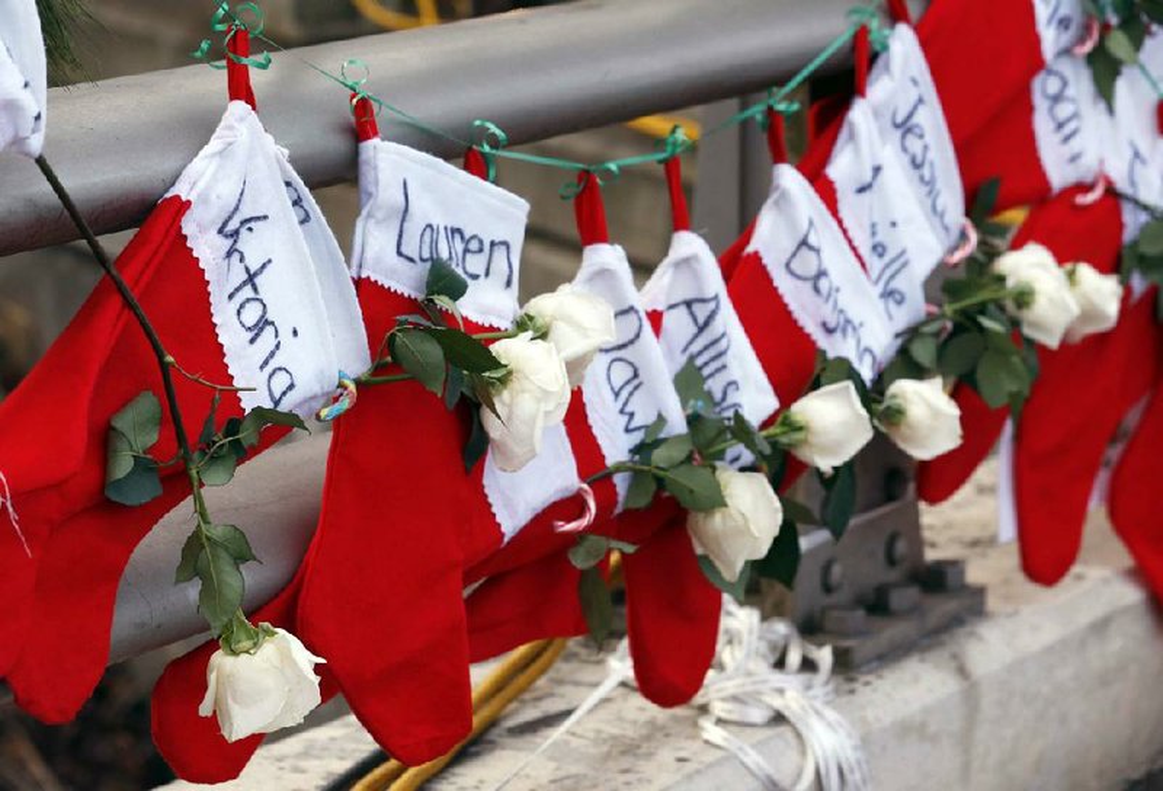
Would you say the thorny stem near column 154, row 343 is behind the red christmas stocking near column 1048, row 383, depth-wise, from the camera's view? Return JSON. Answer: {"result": false}
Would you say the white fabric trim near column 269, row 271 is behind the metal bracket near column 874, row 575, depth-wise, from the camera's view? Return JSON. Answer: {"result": false}
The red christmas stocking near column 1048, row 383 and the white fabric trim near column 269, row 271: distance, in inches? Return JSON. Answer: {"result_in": 30.6}
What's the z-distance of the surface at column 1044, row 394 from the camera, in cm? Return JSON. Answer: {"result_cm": 217.0}
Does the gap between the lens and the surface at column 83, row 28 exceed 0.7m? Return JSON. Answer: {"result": true}
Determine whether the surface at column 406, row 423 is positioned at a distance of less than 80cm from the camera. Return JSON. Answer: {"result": false}
